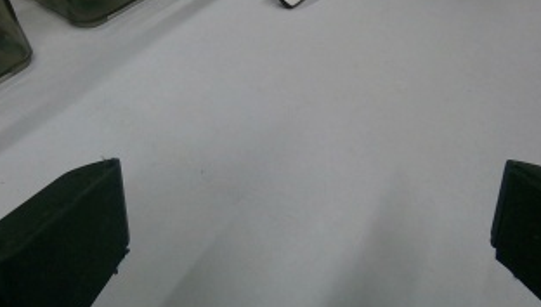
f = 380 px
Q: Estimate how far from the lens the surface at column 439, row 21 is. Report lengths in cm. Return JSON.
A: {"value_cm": 22.6}
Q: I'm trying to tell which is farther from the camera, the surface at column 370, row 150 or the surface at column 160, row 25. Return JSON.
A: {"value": "surface at column 160, row 25"}
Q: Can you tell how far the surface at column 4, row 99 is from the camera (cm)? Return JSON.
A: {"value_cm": 15.3}
